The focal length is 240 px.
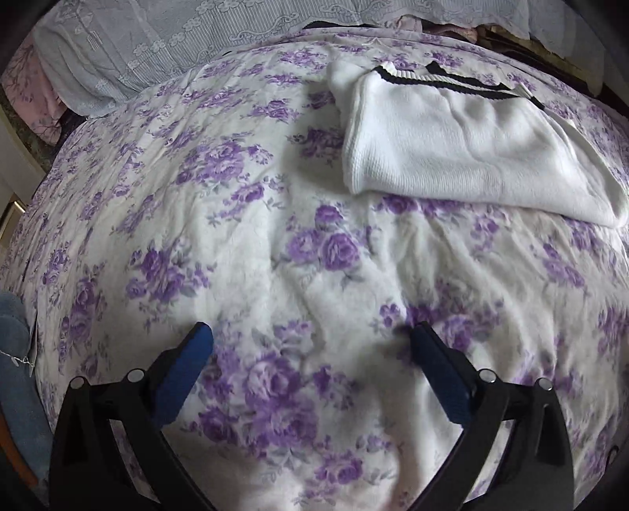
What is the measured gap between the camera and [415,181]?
131mm

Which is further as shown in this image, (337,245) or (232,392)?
(337,245)

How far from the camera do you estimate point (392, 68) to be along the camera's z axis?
8.33 inches

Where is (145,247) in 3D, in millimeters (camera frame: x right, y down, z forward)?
(-110, -7, 132)

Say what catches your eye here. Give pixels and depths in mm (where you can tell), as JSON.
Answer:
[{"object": "bedspread", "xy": [275, 236], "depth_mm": 137}, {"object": "sweater", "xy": [464, 157], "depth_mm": 142}, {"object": "lace cover", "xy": [157, 43]}]

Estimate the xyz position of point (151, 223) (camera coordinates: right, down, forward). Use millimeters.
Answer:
(-114, -25, 143)

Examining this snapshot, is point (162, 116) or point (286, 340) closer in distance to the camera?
point (286, 340)

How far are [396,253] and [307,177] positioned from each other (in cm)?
8.2

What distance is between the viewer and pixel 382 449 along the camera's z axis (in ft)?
0.250

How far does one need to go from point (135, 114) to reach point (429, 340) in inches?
23.69

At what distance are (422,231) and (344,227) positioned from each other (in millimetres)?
44

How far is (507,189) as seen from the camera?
0.112m

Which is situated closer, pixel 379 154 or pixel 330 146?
pixel 379 154

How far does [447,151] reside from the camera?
14.7cm

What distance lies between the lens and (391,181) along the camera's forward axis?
0.425ft

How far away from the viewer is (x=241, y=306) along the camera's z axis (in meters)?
0.113

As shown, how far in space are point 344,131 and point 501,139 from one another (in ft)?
0.483

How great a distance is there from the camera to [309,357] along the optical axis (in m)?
0.105
